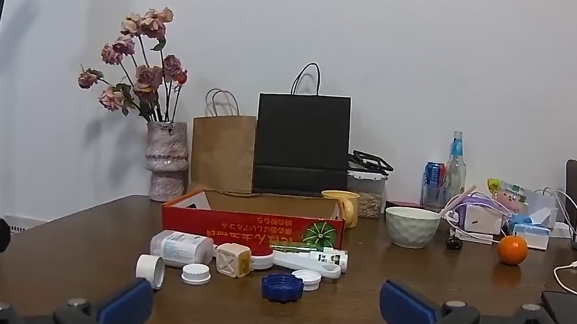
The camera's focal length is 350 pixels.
If a person looks straight into the lens, is the blue cap seen at x=278, y=287 on their right side relative to the orange seen at x=513, y=249?
1) no
2) yes
2
Suppose a tracker confused the two and placed the orange seen at x=513, y=249 at the blue cap seen at x=278, y=287's location. In the image, is its error toward the right or left?
1) left
2) right
1
